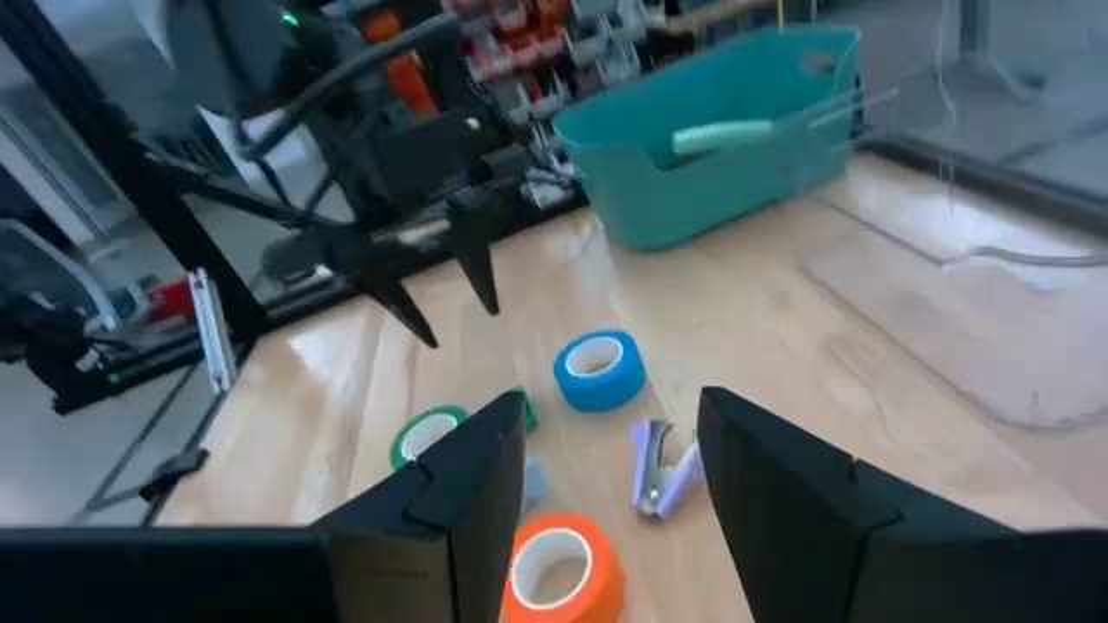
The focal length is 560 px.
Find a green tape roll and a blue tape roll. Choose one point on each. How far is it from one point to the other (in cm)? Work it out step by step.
Green tape roll: pixel (440, 417), depth ~ 40.5 cm
Blue tape roll: pixel (591, 391), depth ~ 38.0 cm
Gap across the image ~ 10.9 cm
Depth gap = 40.5 - 38.0 = 2.5 cm
Total distance = sqrt(gap across the image**2 + depth gap**2) = sqrt(10.9**2 + 2.5**2) = 11.2 cm
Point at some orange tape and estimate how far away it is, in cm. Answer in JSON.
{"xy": [563, 537], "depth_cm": 28.9}
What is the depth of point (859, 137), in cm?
55.6
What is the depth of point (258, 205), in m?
0.629
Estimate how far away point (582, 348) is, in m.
0.418
